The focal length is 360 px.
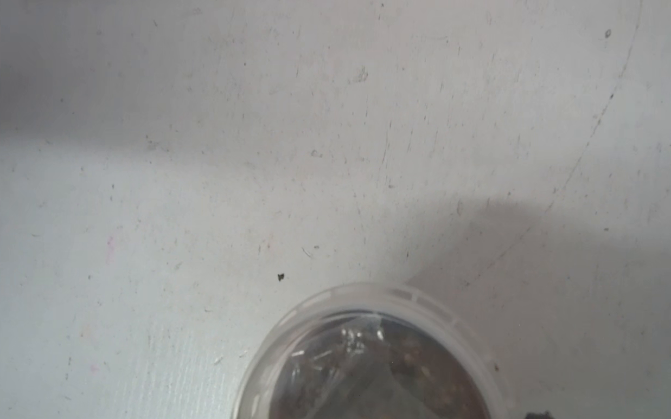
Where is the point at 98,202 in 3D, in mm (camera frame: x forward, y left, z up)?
(194, 122, 3)

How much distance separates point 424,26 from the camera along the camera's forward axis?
158mm

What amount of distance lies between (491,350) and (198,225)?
0.449 ft

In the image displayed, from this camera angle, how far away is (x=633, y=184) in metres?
0.127

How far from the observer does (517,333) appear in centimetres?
13.0

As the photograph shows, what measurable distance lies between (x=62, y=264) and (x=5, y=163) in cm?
7.1

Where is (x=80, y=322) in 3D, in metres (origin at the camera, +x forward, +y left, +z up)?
(0.187, 0.128, -0.054)

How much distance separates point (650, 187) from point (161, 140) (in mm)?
210

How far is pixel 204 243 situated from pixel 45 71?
142mm

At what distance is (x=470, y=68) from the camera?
14.9 centimetres

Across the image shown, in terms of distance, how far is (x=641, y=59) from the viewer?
0.132 metres

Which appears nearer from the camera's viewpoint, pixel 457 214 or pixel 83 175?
pixel 457 214

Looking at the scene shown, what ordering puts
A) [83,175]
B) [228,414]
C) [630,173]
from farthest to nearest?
[83,175], [228,414], [630,173]

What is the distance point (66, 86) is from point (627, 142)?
27.0 cm

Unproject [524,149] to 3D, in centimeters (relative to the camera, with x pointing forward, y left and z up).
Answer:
(13.9, -7.4, 2.2)

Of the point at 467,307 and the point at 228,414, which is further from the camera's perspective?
the point at 228,414

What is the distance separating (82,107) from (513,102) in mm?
217

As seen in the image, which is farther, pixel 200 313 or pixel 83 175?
pixel 83 175

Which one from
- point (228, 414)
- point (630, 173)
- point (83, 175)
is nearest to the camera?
point (630, 173)

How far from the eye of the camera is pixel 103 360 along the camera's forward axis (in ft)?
0.591

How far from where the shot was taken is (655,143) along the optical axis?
0.127m

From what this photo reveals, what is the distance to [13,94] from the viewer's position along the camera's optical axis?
22.1cm

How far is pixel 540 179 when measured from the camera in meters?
0.136
